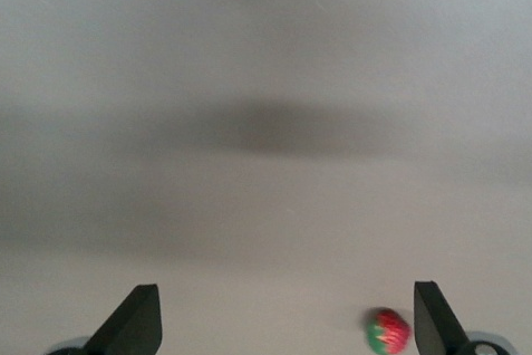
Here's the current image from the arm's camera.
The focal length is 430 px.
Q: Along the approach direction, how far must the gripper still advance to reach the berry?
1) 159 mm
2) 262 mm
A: 1
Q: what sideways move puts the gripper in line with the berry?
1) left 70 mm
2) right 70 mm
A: 2
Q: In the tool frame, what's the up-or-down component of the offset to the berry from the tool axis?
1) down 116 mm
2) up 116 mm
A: 1
